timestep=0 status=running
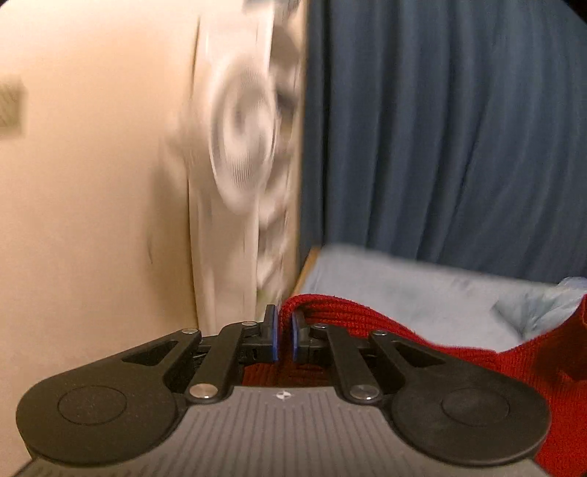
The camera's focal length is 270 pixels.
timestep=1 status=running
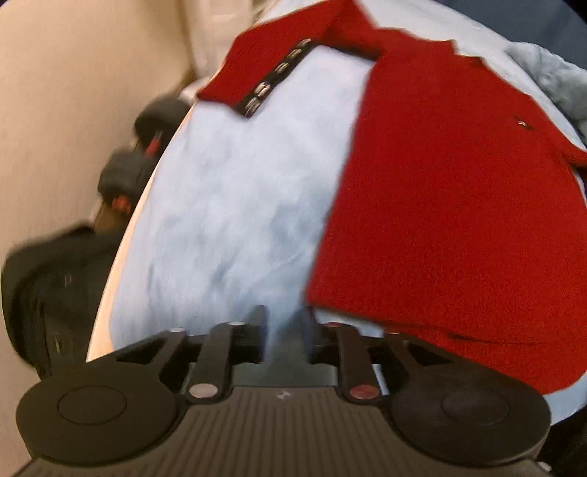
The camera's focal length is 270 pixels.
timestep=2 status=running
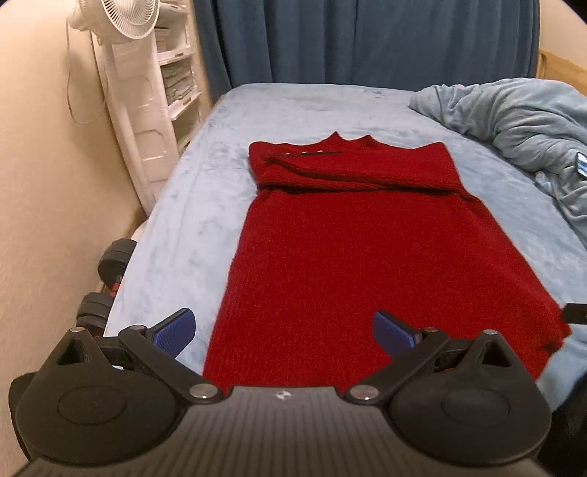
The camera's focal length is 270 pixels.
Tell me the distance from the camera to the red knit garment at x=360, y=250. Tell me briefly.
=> 37.3 cm or so.
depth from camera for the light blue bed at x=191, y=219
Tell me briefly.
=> About 45.0 cm.
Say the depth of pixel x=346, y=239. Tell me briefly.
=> 38.9 cm or so.
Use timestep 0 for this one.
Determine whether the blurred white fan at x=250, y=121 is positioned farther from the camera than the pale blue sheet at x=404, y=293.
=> no
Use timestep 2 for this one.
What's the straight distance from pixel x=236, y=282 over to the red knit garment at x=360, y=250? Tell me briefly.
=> Roughly 17.3 cm.
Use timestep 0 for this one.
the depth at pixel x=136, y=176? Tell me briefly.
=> It's roughly 61.0 cm from the lens.
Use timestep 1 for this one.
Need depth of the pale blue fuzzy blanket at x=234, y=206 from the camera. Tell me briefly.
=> 20.8 cm from the camera.
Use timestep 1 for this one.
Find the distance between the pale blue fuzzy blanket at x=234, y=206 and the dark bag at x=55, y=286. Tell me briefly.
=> Roughly 28.0 cm.
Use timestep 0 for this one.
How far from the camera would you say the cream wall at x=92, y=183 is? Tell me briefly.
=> I'd estimate 48.1 cm.
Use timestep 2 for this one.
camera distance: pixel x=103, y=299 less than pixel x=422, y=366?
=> no
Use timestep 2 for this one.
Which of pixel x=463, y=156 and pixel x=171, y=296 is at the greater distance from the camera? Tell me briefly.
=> Pixel x=463, y=156 sits farther back.
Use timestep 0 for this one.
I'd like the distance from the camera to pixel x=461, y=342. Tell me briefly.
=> 75.7 cm or so.
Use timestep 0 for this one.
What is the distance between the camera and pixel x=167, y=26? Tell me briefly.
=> The depth is 52.3 cm.
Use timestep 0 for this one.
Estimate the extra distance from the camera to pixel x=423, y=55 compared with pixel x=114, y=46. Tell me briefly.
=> That's about 49.0 cm.
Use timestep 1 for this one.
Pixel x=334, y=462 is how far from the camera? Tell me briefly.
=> The camera is 3.9 cm from pixel x=334, y=462.
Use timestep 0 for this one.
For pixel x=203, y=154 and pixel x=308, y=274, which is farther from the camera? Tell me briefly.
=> That would be pixel x=308, y=274.
